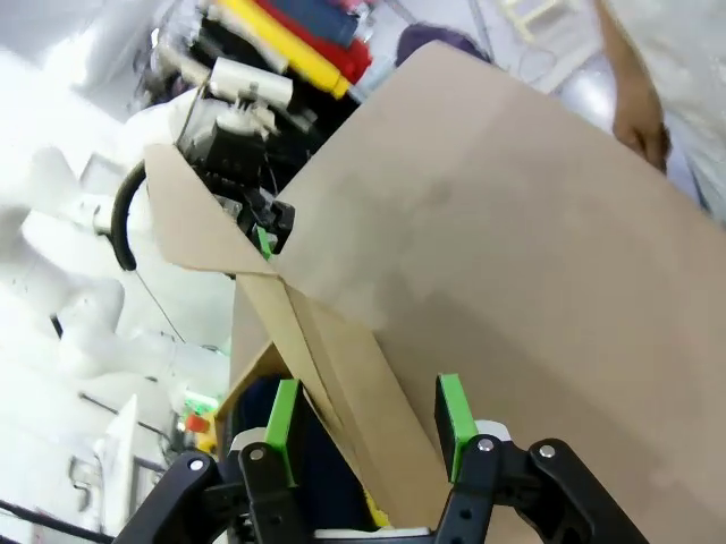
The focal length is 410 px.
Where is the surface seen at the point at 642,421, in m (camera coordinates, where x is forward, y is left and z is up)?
(0.199, -0.170, -0.086)

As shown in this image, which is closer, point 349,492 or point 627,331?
point 627,331

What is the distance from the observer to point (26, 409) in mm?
1823

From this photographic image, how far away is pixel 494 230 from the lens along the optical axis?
36.6 cm

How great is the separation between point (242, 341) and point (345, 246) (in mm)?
247

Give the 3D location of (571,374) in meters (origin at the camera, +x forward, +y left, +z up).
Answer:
(0.251, -0.142, -0.065)

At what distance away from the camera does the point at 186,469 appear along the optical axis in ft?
0.305

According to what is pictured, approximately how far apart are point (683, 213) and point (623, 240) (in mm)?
53

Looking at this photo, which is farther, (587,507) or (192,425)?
(192,425)

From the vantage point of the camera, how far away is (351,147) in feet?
2.249

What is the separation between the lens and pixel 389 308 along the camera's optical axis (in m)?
0.424

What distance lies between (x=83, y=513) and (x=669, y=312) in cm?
166.5

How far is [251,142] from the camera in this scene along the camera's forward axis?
350mm

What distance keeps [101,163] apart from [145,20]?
4928 millimetres

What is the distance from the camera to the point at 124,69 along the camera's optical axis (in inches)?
181.43

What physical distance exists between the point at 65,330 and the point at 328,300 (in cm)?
58.8

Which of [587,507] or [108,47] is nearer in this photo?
[587,507]

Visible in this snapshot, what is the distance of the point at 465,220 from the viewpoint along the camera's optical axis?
1.317 ft

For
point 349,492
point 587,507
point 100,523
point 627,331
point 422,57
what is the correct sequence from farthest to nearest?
point 100,523, point 422,57, point 349,492, point 627,331, point 587,507

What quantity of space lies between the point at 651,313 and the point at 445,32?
1.079 meters

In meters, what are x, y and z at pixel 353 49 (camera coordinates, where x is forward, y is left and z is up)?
(1.562, 0.045, 0.980)

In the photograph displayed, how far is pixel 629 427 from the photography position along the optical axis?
20.4 centimetres

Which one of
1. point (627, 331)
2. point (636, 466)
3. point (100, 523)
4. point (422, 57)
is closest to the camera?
point (636, 466)
